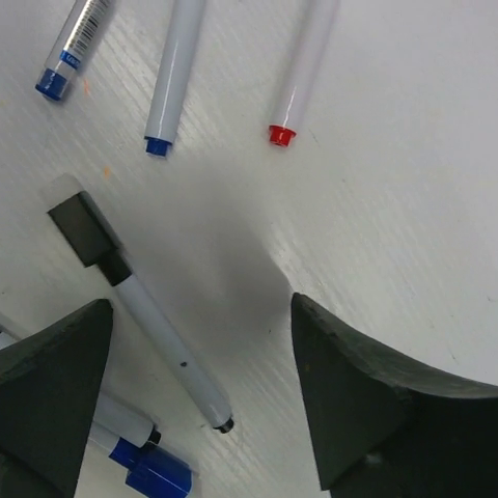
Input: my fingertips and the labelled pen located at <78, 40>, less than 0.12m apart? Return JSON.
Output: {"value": true}
